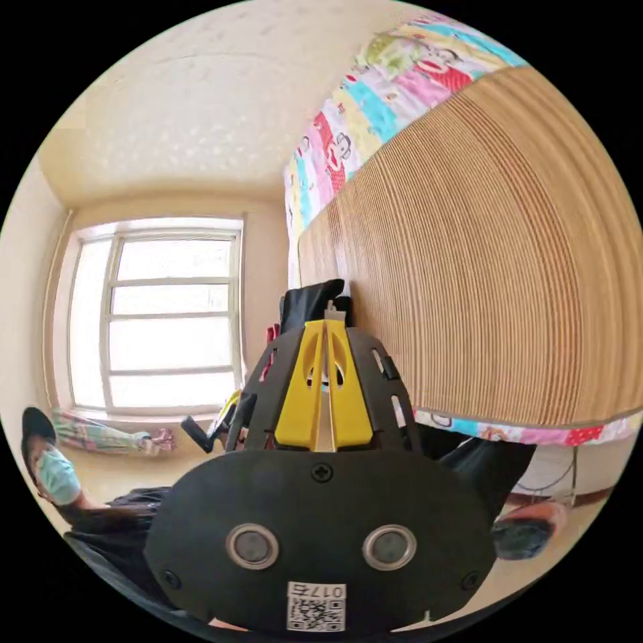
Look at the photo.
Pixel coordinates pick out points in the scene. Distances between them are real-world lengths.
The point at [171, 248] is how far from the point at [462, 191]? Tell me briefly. Around 231 centimeters.
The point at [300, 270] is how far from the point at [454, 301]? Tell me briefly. Around 91 centimeters.
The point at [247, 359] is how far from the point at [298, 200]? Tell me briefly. Around 139 centimeters.
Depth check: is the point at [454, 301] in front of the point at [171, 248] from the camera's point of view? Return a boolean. true
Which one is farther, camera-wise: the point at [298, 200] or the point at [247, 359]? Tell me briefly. The point at [247, 359] is further.
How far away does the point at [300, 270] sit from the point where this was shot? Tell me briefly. Roughly 110 centimeters from the viewpoint.
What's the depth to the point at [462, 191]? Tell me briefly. Depth: 27 centimeters.
